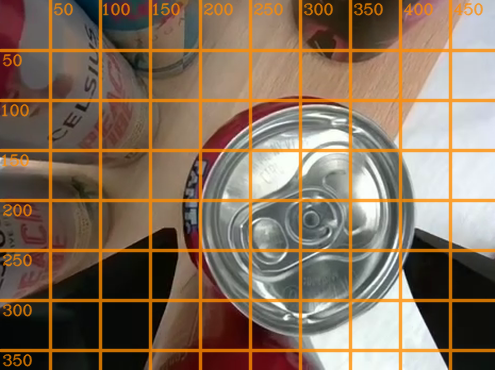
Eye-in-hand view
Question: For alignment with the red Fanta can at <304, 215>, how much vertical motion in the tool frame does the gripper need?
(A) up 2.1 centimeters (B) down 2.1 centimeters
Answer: (A)

